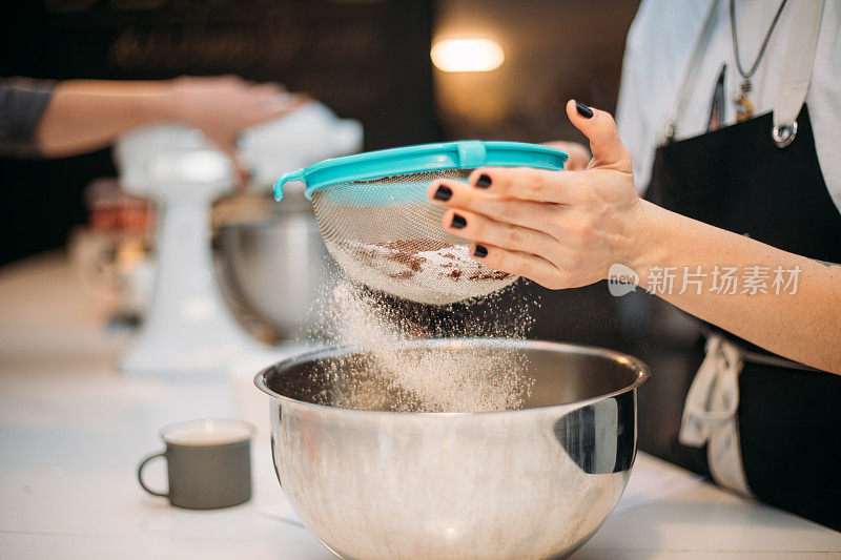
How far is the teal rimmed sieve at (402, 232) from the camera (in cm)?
54.6
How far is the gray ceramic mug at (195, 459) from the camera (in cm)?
67.4
